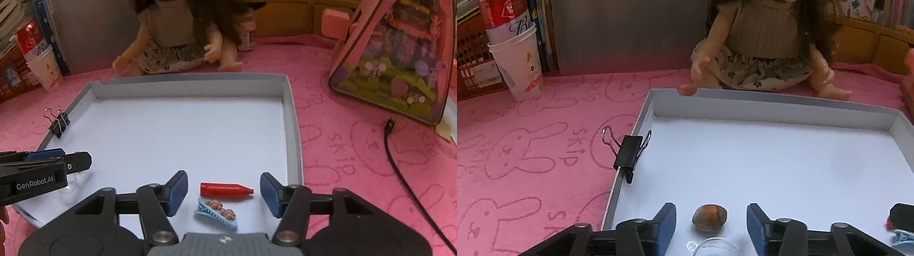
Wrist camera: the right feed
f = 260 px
Tell me how far into the scene the shallow white tray at <783, 108> sits, measured from the camera.

26.5 centimeters

Measure the width of the brown hazelnut at <709, 218> from the image.

2.4 centimeters

